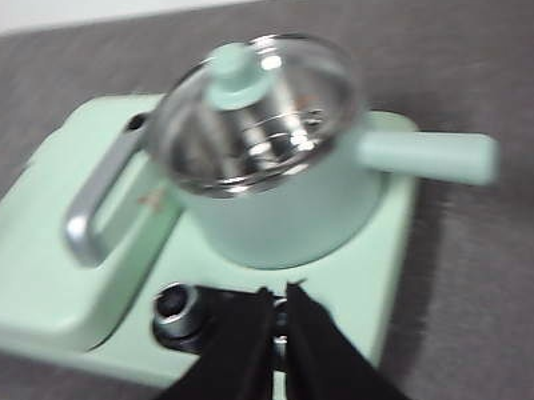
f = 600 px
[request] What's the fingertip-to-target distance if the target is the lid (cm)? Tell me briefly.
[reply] Close to 29.1 cm.
